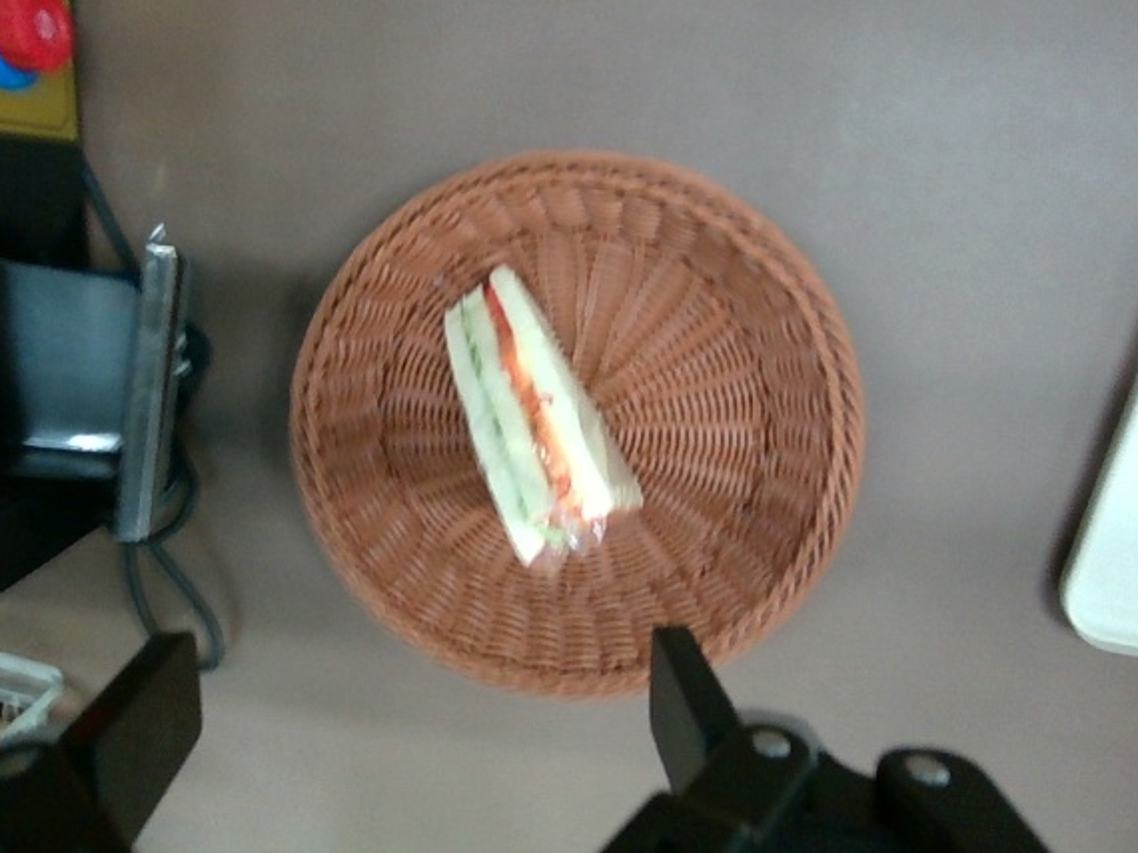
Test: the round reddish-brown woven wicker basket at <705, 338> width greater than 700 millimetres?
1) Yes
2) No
2
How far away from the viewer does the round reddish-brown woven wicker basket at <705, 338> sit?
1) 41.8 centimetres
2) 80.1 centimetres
1
